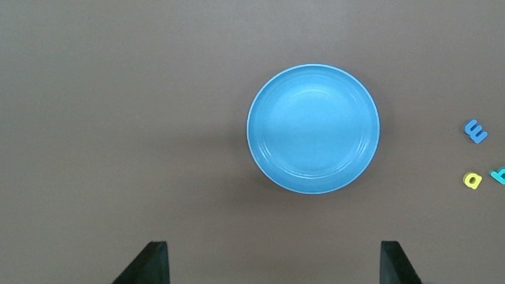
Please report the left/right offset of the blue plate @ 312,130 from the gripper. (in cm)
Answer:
right: 3.2 cm
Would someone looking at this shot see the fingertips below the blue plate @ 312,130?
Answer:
yes
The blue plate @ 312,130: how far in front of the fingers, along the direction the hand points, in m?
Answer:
0.393 m
